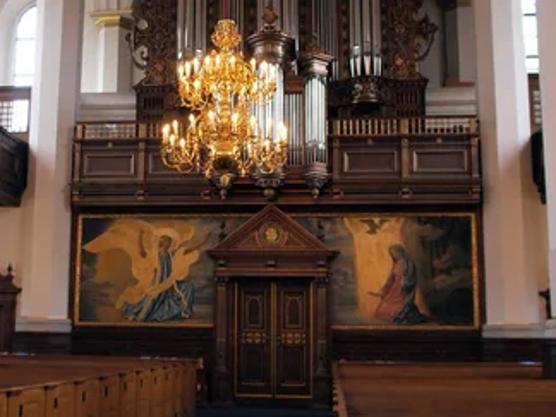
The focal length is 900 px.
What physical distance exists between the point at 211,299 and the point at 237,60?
5.95 meters

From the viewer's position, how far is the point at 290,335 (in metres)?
16.6

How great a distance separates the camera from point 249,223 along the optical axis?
652 inches

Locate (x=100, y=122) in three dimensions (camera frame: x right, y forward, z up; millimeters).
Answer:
(-3337, 16778, 1613)

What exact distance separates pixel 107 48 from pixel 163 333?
788cm

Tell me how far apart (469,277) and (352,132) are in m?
3.28

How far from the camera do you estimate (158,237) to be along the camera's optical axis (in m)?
16.8

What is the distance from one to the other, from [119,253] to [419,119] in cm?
600

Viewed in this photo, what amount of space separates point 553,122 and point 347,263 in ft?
21.6

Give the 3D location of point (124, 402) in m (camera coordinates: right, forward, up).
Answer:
(-1.67, 9.80, -2.11)

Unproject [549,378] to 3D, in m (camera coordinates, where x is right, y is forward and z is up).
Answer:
(2.93, 10.13, -1.84)

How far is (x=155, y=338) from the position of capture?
1657 cm

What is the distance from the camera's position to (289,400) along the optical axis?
16.4 metres

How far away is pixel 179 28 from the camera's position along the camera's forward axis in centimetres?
1824

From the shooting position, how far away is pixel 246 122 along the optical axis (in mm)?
12053

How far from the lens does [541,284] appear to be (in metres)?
16.3

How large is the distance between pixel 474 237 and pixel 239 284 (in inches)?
168

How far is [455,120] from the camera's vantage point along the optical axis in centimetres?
1789
